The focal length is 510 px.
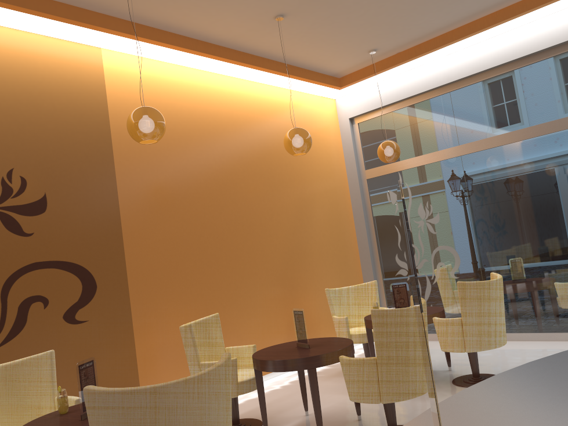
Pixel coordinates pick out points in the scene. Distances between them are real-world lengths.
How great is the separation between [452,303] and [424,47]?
3.48m

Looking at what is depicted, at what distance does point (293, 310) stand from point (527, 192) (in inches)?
145

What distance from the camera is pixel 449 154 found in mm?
7087

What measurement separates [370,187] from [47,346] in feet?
16.8

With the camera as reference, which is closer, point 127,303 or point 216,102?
point 127,303

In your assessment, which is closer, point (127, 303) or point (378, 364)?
point (378, 364)

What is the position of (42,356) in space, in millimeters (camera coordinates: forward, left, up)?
(3926, 1837, -1089)

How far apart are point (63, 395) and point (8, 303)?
1419 millimetres

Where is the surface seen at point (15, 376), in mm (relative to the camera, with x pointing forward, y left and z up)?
(3830, 1990, -1217)

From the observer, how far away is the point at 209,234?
597 centimetres

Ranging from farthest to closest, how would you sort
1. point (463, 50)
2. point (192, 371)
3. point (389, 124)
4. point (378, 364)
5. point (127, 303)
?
point (389, 124) > point (463, 50) > point (127, 303) > point (192, 371) > point (378, 364)

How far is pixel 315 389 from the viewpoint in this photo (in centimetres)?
397

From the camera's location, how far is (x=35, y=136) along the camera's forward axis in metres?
4.70

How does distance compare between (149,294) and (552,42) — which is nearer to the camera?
(149,294)

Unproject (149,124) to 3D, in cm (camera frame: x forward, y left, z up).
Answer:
(390, 101, 67)

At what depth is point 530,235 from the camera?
6.41m

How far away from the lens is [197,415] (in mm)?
2343

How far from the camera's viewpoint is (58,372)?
14.8ft

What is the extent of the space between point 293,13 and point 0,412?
4.48 meters

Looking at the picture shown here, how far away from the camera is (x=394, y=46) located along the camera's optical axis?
6757 millimetres

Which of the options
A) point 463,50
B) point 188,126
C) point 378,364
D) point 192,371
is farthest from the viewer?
point 463,50

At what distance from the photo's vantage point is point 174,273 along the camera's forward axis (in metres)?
5.53

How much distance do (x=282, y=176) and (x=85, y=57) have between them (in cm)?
291
